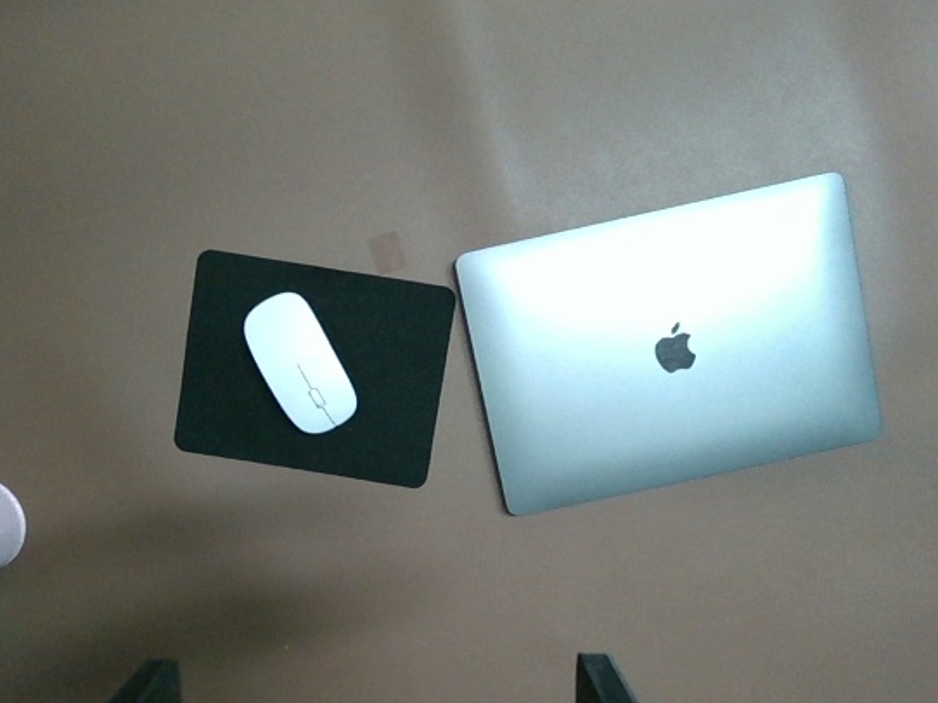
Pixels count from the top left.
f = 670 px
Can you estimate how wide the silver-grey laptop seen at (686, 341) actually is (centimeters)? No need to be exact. The real width of the silver-grey laptop seen at (686, 341) is roughly 21 cm.
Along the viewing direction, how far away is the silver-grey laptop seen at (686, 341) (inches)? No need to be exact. The silver-grey laptop seen at (686, 341) has a depth from the camera of 20 in.
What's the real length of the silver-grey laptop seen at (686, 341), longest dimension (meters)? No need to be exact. Based on the photo, the length of the silver-grey laptop seen at (686, 341) is estimated at 0.30 m.
